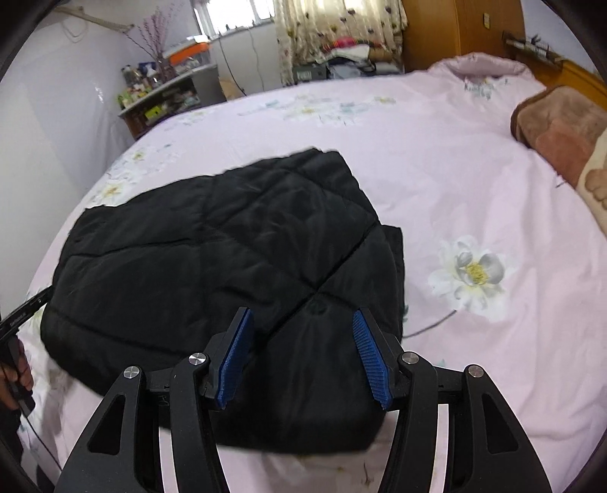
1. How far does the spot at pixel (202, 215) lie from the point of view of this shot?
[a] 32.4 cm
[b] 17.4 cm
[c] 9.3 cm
[b]
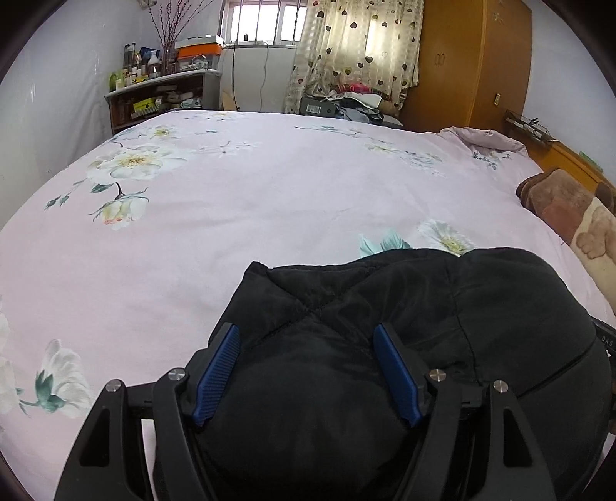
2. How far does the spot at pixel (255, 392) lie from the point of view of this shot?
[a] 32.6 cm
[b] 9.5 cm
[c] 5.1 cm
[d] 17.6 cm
[b]
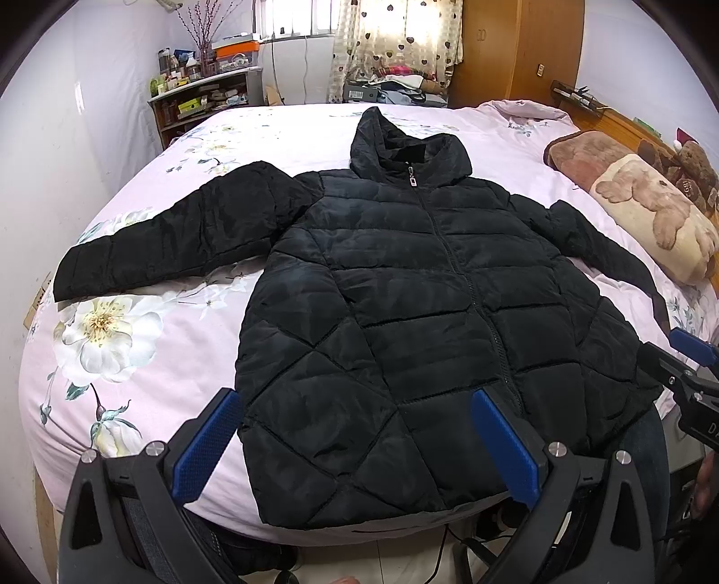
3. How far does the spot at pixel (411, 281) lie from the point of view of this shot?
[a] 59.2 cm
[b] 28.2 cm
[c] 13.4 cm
[b]
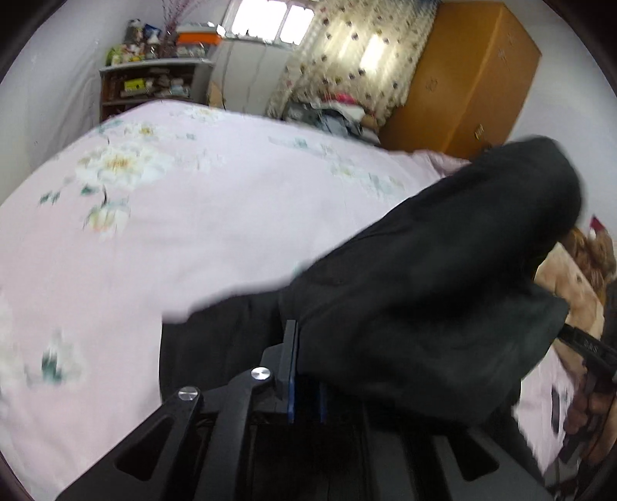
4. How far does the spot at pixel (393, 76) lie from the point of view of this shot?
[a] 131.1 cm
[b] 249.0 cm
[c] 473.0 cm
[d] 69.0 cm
[a]
